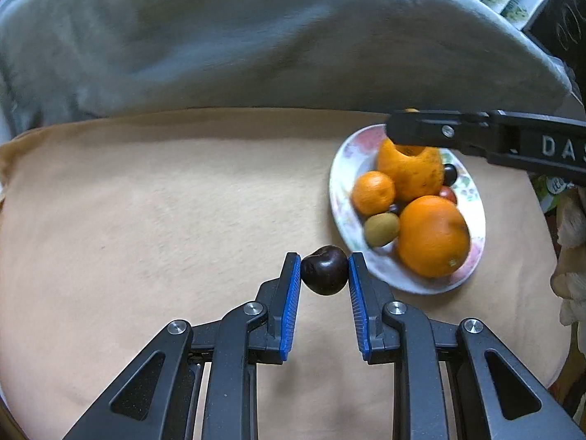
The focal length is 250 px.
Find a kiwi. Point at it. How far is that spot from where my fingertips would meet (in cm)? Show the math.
Where the fingertips would meet: at (324, 259), depth ≈ 13.1 cm
Kiwi: at (381, 229), depth ≈ 19.3 cm
Forward = object depth - fingertip depth = 19.3 - 13.1 = 6.2 cm
Right of the fingertips ≈ 4.5 cm
Down from the fingertips ≈ -0.7 cm
Straight-line distance = sqrt(forward^2 + right^2 + down^2) = sqrt(6.2^2 + 4.5^2 + (-0.7)^2) = 7.7 cm
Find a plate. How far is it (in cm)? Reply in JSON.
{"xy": [340, 204], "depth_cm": 20.4}
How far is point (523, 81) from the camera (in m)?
0.246
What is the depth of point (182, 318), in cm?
15.4
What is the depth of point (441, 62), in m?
0.221
